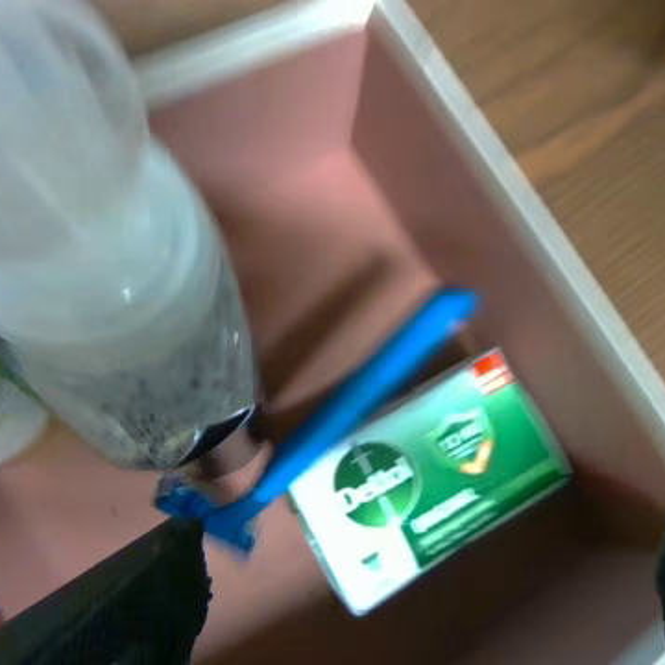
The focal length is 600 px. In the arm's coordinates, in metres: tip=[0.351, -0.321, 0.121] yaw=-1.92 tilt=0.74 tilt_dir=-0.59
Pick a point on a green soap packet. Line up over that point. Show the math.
Green soap packet: pixel (455, 460)
Going straight down, the gripper lands at: (348, 518)
Error right in the picture ≈ 0.036 m
Error up in the picture ≈ 0.019 m
Picture right, in the arm's axes = (cos(yaw), sin(yaw)) = (cos(-1.92), sin(-1.92)) = (-0.342, -0.940)
Picture up, in the arm's axes = (-sin(yaw), cos(yaw)) = (0.940, -0.342)
Move = error right × picture right + error up × picture up = 0.036 × (-0.342, -0.940) + 0.019 × (0.940, -0.342) = (0.006, -0.040) m
New position = tip + move = (0.351, -0.321) + (0.006, -0.040) = (0.357, -0.361) m
Length of the move = √(0.006² + (-0.040)²) = 0.040 m
Lined up to begin with (within 0.02 m)? 0.040 ≥ 0.02, so no
